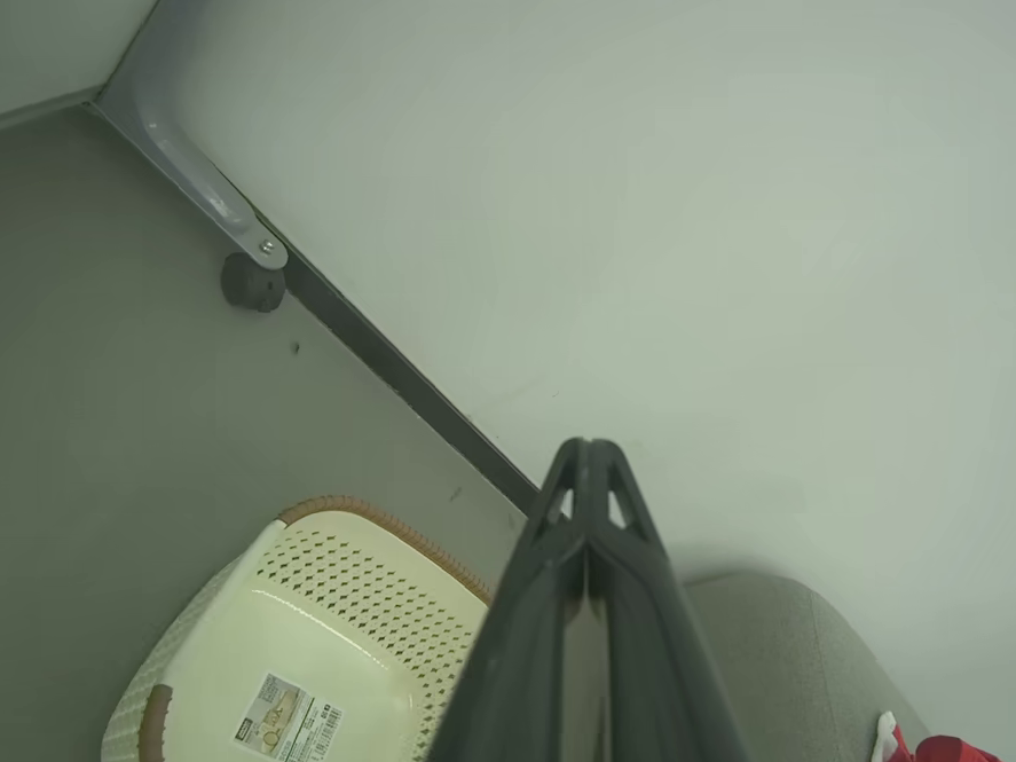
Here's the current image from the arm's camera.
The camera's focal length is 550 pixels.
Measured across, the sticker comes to 7.9 cm.
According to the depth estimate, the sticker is 47.6 cm from the camera.
